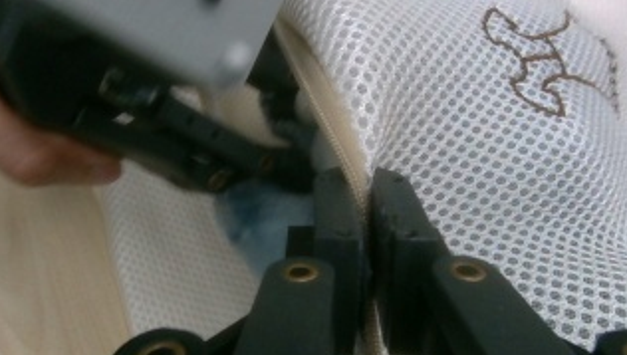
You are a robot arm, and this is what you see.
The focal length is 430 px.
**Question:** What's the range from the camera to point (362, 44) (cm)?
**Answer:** I'd say 12.7 cm.

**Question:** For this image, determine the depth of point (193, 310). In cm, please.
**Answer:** I'd estimate 19.9 cm.

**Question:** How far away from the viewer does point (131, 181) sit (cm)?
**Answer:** The camera is 22.6 cm from point (131, 181).

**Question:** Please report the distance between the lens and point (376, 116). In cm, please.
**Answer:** About 11.8 cm from the camera.

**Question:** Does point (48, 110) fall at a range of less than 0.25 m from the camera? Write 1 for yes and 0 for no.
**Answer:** 1

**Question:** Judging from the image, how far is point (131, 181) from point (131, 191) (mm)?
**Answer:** About 5 mm apart.

